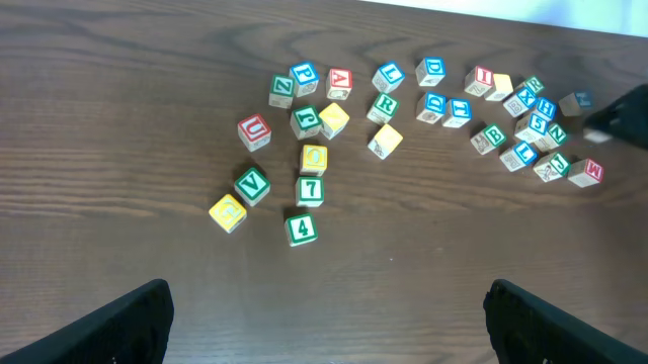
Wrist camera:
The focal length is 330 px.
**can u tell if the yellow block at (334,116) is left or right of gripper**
right

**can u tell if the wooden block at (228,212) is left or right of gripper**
left

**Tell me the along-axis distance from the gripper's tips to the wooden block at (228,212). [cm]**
24.0 centimeters

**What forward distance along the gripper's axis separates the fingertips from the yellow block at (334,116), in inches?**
13.7 inches

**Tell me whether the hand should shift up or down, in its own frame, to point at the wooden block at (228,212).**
down

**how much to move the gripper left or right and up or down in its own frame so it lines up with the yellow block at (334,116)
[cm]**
1.0 centimeters right, 3.9 centimeters down

